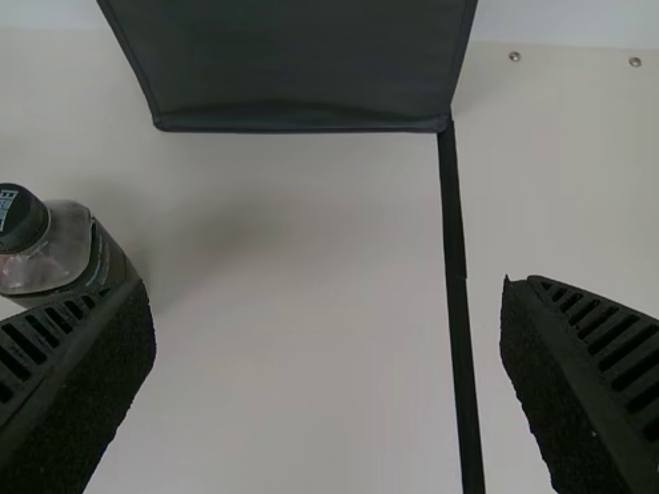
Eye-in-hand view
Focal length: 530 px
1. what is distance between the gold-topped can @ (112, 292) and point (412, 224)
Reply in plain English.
This image doesn't seem to have a gold-topped can in it.
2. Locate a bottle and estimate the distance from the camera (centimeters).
(64, 252), 34.1 cm
